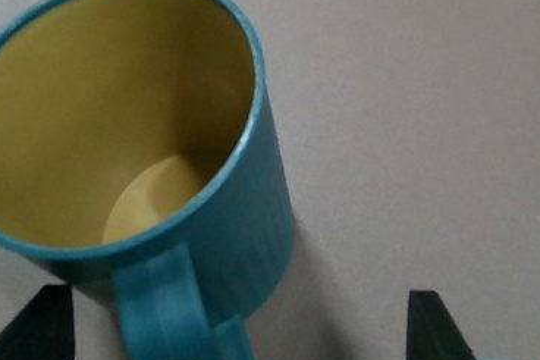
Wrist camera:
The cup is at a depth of twenty-one centimetres.
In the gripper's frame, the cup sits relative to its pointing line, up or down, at four centimetres up.
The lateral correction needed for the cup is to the left.
